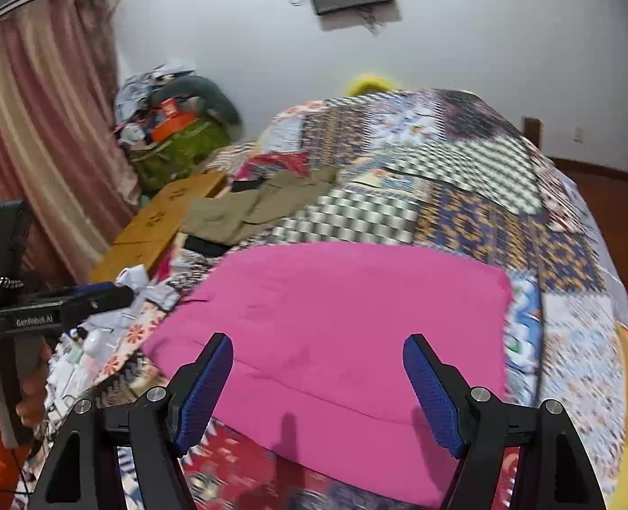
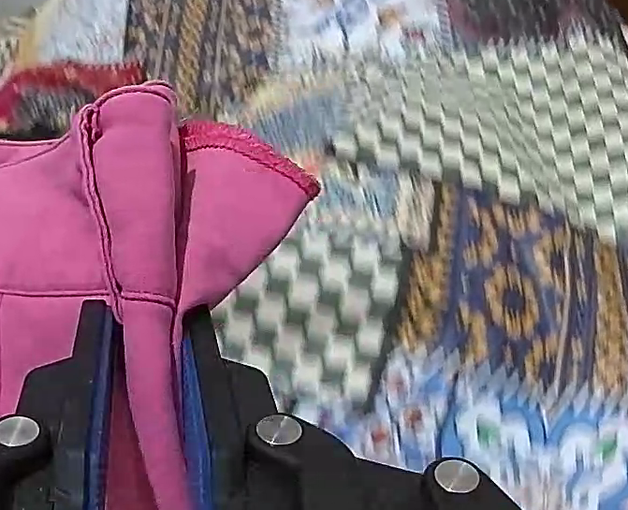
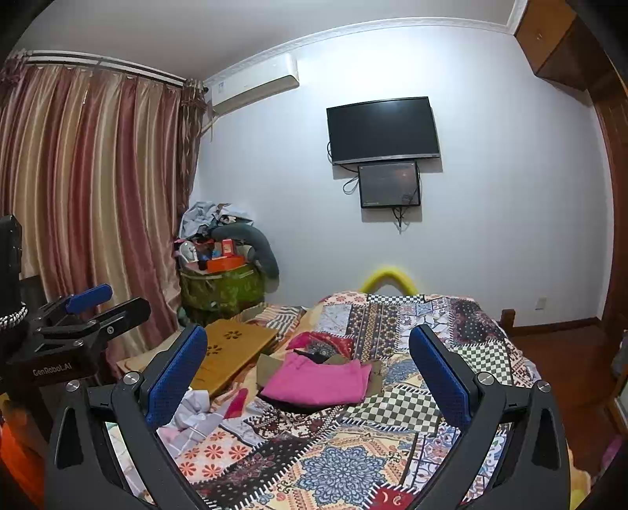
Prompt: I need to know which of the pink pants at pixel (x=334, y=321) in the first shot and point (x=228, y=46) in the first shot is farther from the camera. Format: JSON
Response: {"estimate": "point (x=228, y=46) in the first shot"}

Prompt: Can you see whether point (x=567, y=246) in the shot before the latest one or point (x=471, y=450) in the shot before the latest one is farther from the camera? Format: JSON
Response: {"estimate": "point (x=567, y=246) in the shot before the latest one"}

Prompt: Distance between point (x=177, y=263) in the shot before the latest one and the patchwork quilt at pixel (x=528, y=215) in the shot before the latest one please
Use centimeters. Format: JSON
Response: {"estimate_cm": 31.3}

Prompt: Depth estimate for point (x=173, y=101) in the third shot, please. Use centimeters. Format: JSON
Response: {"estimate_cm": 169.6}

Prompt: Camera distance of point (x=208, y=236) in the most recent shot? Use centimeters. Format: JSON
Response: {"estimate_cm": 189.9}

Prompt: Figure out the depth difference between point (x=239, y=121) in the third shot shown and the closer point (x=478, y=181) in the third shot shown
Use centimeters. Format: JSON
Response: {"estimate_cm": 61.3}

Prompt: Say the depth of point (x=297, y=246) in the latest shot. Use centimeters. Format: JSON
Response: {"estimate_cm": 185.7}

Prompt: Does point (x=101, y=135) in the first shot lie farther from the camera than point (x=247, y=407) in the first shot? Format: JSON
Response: {"estimate": true}

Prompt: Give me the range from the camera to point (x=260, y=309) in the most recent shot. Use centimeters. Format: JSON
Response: {"estimate_cm": 127.6}

